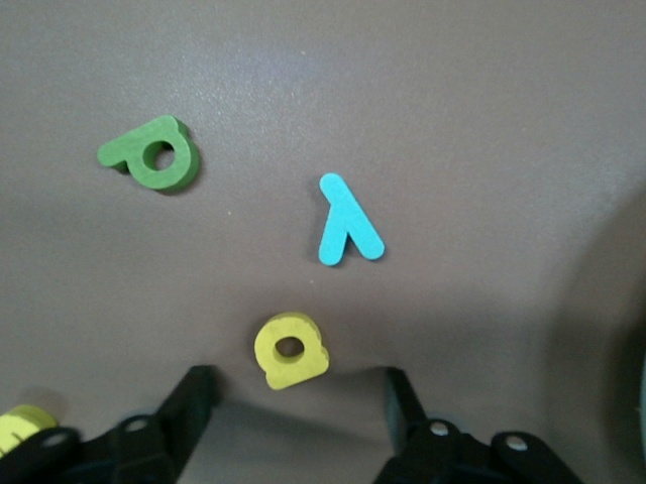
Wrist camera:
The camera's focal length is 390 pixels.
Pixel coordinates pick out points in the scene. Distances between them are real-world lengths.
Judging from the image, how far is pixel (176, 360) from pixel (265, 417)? Best guess: 42 mm.
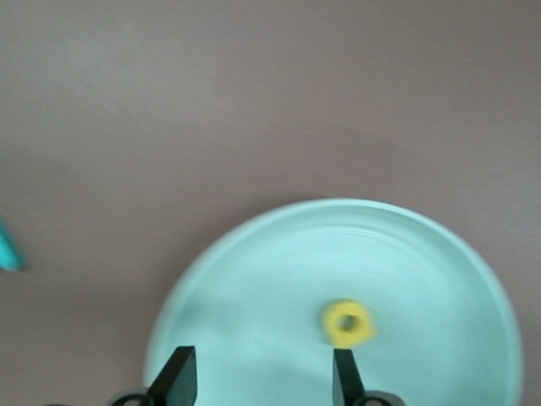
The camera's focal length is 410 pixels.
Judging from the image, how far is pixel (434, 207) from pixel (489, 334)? Best guess: 79 mm.
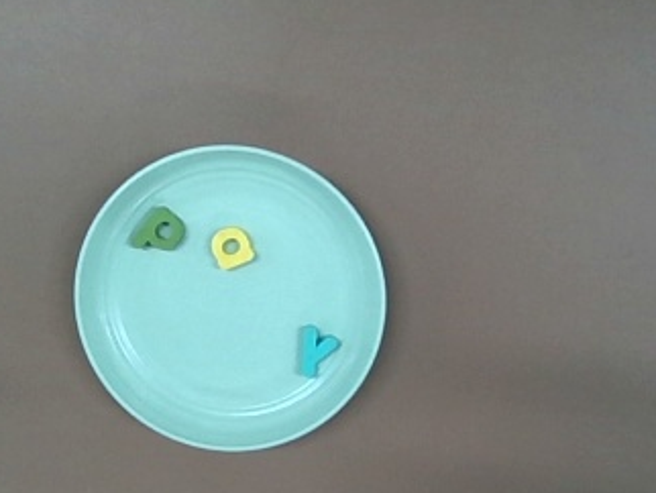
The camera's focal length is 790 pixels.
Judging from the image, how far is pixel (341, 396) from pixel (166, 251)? Best guess: 149 mm.
